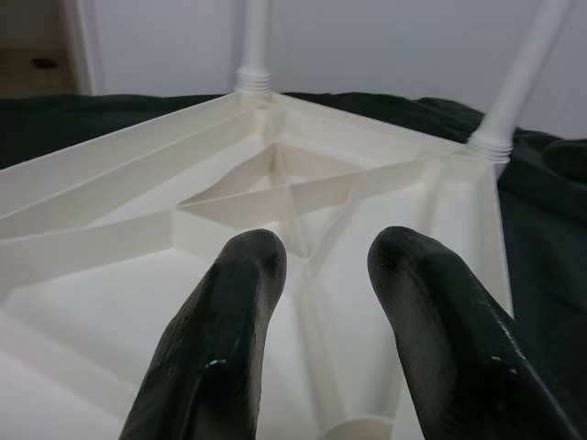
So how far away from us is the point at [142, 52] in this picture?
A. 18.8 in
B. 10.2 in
A. 18.8 in
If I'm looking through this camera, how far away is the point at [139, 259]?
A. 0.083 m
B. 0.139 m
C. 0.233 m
C. 0.233 m
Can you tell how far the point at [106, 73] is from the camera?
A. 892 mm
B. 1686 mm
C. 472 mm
C. 472 mm
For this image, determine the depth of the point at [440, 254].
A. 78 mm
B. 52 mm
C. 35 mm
A. 78 mm
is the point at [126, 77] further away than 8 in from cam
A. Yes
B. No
A. Yes
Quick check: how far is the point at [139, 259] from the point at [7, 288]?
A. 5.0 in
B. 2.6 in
B. 2.6 in
